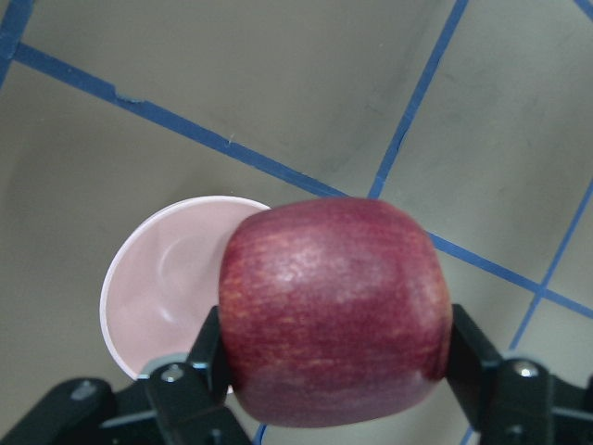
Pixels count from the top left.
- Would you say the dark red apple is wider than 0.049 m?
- yep
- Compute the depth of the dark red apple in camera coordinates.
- approx. 0.121 m
